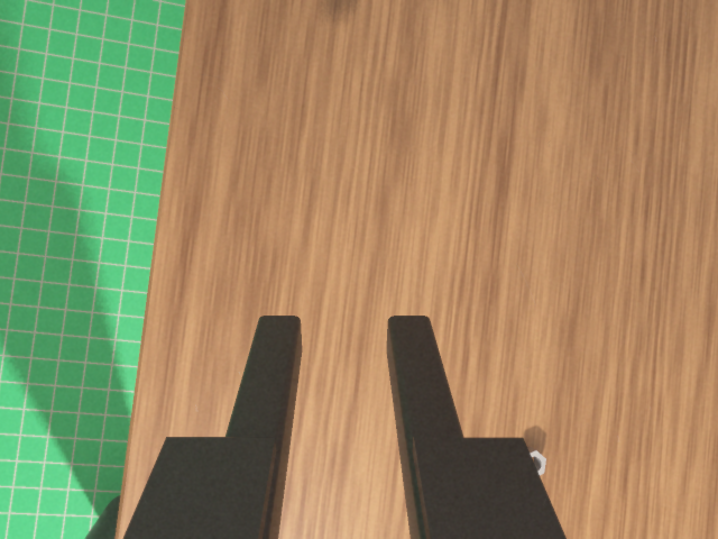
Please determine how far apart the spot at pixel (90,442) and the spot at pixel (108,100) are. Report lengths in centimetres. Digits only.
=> 65.1
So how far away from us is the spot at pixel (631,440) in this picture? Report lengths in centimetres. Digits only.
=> 27.2
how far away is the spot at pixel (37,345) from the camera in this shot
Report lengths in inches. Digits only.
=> 34.1
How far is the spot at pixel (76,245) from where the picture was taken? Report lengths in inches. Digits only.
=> 34.8
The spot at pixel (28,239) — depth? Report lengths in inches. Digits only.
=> 34.2
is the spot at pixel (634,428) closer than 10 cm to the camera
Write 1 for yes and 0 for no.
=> 0
